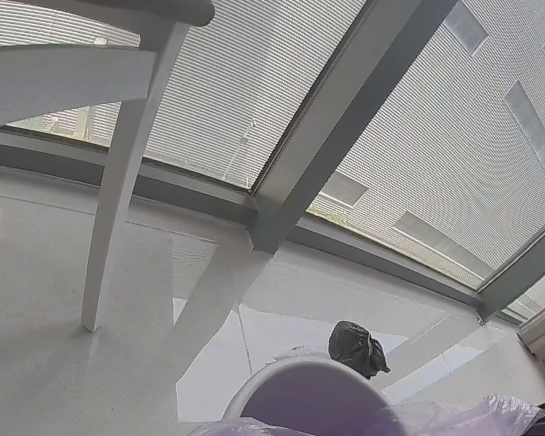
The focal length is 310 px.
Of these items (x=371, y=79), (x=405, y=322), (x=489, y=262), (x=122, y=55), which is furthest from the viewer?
(x=489, y=262)

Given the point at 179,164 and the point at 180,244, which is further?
the point at 179,164

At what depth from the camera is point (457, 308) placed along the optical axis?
1.288 meters

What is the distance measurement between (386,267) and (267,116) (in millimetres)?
658

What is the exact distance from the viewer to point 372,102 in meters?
0.618

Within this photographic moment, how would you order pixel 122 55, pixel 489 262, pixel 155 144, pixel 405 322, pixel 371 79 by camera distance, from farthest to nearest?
pixel 489 262 → pixel 405 322 → pixel 155 144 → pixel 371 79 → pixel 122 55

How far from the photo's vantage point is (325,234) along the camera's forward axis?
919mm

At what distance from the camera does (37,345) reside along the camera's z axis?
1.075ft

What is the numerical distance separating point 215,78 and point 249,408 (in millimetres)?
672

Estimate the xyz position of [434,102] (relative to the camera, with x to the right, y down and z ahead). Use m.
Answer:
(0.440, -0.332, 0.820)

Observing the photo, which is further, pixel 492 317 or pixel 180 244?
pixel 492 317

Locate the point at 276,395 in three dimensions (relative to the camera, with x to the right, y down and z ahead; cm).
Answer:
(0.6, 15.6, 24.7)

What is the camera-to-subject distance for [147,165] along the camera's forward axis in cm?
72.9

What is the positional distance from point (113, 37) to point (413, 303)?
115.4 cm

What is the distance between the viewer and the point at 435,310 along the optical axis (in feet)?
3.643

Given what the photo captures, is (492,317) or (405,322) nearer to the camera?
(405,322)

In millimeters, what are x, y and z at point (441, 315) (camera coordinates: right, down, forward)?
(674, 347, 1111)

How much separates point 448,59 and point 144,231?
33.78 inches

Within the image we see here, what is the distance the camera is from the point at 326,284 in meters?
0.825

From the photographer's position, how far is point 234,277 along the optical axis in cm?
65.5

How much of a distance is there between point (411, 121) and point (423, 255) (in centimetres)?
58.6

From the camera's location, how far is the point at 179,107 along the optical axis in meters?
0.703

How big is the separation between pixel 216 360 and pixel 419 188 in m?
0.849
